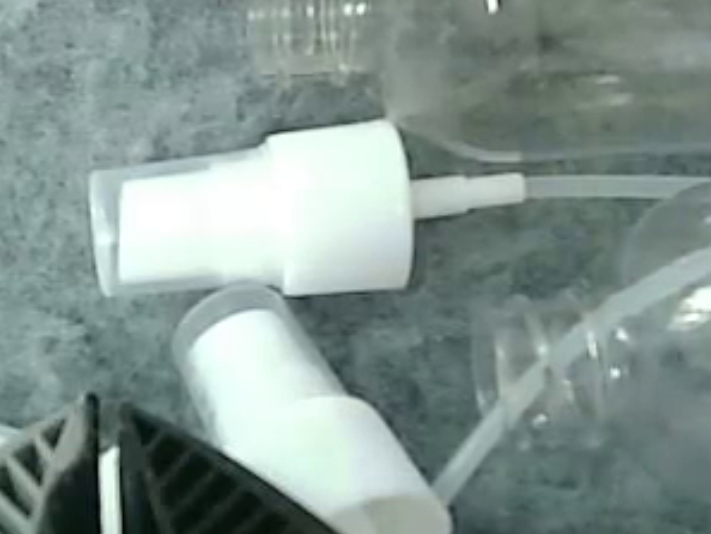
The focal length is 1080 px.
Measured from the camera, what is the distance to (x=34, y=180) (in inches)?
6.29

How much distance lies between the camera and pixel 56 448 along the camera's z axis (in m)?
0.117

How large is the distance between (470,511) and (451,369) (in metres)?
0.019

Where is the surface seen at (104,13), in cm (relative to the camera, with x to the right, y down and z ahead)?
(-3.9, -4.0, 16.7)

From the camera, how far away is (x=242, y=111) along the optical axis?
164mm

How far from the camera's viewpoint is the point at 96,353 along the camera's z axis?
0.154 m

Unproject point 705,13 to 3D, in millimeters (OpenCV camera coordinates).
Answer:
(46, -34, 154)

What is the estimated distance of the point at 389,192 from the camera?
0.133 meters

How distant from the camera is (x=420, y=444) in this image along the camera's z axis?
0.495 feet

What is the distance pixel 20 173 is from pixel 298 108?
0.043m

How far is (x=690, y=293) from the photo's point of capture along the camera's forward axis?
146 mm

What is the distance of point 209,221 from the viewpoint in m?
0.131

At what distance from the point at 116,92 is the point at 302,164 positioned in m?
0.046

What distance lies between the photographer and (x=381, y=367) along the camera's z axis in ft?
0.500

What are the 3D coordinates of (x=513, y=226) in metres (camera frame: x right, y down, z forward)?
(0.022, -0.006, 0.158)
